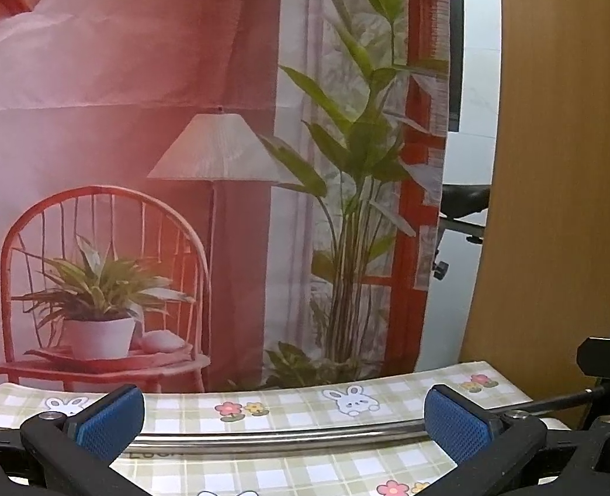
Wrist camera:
Quick one: depth of point 364,245? Round it. 91 cm
Quick one: depth of point 526,401? Round it. 69 cm
Quick one: depth of point 562,84? Round it. 67 cm
Quick one: depth of point 394,88? Round it. 85 cm
Quick one: depth of point 230,369? Round it. 88 cm
Quick one: depth of point 96,113? Round it. 67 cm
